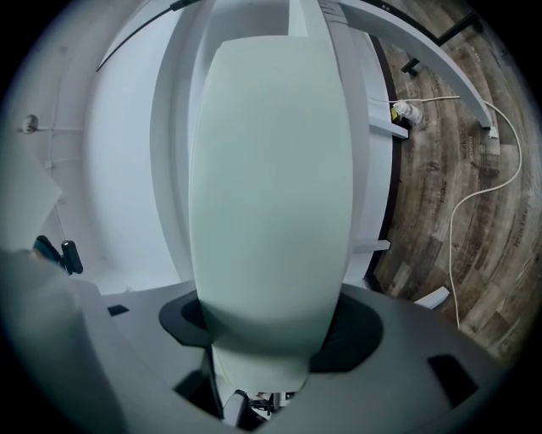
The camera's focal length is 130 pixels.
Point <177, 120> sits 602 mm from the camera.
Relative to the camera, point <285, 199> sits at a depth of 62 mm.
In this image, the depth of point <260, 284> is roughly 66 mm.
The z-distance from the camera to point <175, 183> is 721 mm.
